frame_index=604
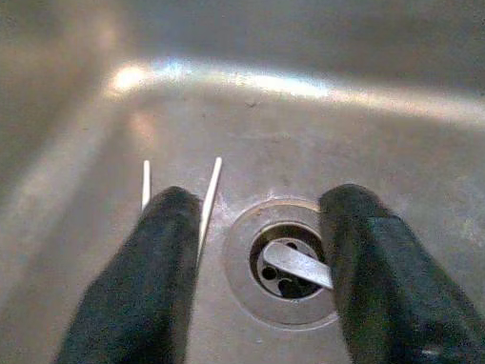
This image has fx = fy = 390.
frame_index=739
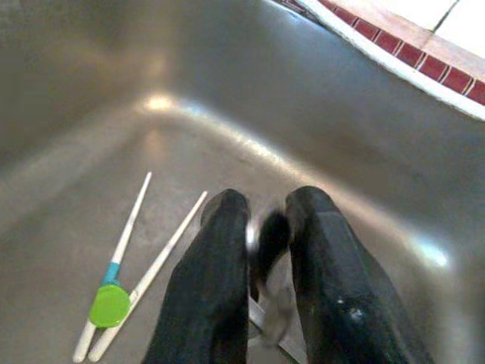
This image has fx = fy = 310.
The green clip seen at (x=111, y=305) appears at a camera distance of 201 mm.
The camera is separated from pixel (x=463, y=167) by 234 mm.
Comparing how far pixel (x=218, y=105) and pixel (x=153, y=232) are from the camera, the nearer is pixel (x=153, y=232).
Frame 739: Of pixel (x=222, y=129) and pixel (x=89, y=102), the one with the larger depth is pixel (x=222, y=129).
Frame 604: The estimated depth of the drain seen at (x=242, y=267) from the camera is 242 mm.
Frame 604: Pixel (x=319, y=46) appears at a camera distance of 270 mm.
